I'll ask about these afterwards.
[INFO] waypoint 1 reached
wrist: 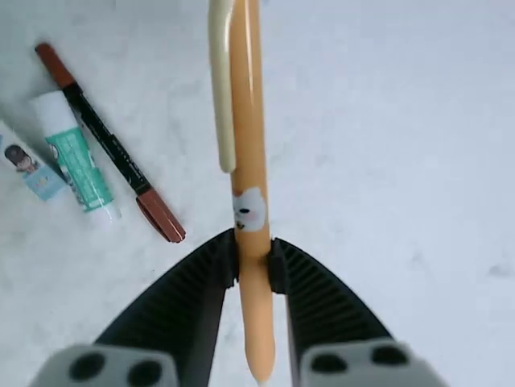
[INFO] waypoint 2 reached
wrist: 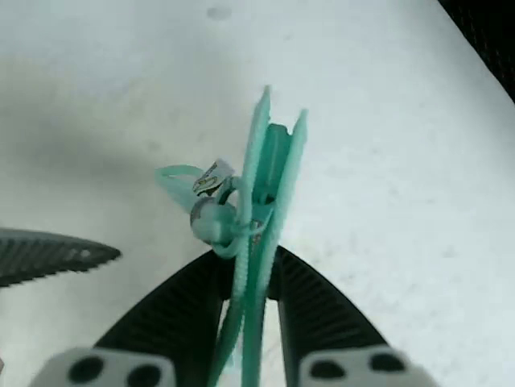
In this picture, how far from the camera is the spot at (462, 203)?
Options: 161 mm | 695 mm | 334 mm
334 mm
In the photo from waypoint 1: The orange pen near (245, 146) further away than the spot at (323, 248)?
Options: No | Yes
No
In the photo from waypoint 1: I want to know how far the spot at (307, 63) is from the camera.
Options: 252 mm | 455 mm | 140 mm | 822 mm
252 mm
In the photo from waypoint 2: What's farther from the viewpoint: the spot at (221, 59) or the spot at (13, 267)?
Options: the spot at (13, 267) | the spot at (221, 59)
the spot at (221, 59)
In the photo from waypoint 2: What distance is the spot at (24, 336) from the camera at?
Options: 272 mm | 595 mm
272 mm
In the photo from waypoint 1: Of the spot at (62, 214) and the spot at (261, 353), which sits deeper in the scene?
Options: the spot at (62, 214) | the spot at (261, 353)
the spot at (62, 214)
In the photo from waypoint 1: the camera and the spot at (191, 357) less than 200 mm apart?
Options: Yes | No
Yes
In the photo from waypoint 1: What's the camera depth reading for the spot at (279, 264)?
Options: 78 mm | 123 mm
123 mm
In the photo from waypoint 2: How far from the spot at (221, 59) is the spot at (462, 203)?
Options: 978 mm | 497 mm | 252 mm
252 mm
